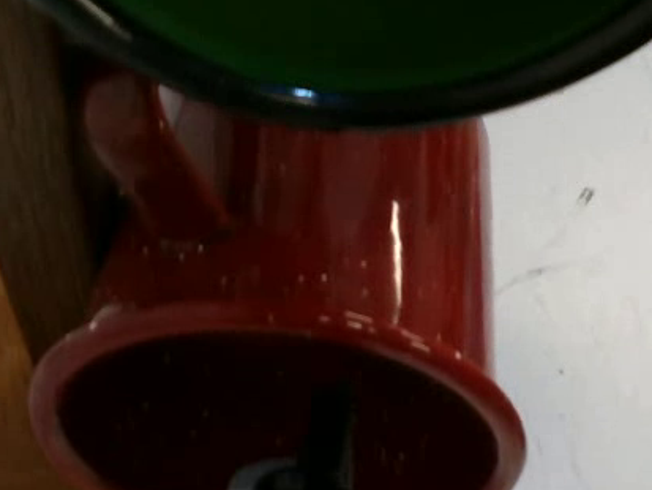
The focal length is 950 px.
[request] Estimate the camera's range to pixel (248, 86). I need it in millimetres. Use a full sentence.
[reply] From where the picture was taken, pixel (248, 86) is about 110 mm away.
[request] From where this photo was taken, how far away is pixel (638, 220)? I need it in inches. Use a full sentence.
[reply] In this image, the depth of pixel (638, 220) is roughly 14 in.
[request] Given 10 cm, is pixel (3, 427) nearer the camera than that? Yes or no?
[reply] No
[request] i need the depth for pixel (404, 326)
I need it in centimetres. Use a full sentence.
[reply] From the lens, pixel (404, 326) is about 17 cm away.
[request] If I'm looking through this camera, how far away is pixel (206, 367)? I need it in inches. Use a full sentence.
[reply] Pixel (206, 367) lies at roughly 10 in from the camera.
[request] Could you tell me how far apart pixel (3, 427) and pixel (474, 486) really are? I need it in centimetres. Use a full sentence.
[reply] In the real scene, pixel (3, 427) and pixel (474, 486) are separated by 14 cm, point to point.
